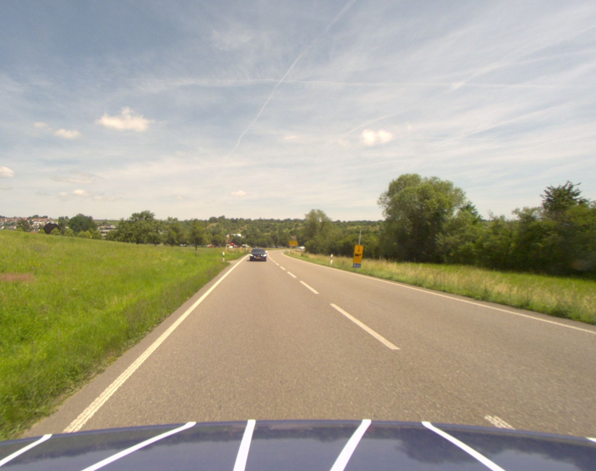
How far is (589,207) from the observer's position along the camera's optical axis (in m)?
35.6

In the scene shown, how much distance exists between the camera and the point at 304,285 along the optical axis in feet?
46.1

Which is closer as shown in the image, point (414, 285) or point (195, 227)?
point (414, 285)

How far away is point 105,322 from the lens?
7036 millimetres

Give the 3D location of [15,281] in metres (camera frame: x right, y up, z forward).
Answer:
(-8.19, -1.32, 8.75)

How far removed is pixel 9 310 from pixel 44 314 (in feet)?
2.21

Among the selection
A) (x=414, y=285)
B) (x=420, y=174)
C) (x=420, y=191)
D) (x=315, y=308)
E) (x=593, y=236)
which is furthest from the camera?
(x=420, y=174)

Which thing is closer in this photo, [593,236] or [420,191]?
[593,236]

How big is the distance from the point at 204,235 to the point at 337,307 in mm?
55931

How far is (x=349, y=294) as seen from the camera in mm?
11784

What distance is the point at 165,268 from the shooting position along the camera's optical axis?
18.8 meters

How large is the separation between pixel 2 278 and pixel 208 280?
290 inches

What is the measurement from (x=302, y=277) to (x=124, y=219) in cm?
5790

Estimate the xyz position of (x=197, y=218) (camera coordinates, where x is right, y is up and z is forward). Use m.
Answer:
(-19.40, 3.17, 62.84)

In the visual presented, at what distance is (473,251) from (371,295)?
142ft

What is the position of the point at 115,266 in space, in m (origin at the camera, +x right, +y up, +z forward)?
(-9.44, -1.57, 16.26)

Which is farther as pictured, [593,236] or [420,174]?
[420,174]

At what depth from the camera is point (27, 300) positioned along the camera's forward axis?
7.75m

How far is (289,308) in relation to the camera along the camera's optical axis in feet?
29.8

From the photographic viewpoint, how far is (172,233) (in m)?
61.5

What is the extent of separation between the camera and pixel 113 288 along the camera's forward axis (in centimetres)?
1137

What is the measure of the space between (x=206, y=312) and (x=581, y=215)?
1529 inches

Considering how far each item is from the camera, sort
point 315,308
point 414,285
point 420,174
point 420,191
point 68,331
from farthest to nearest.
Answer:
point 420,174
point 420,191
point 414,285
point 315,308
point 68,331
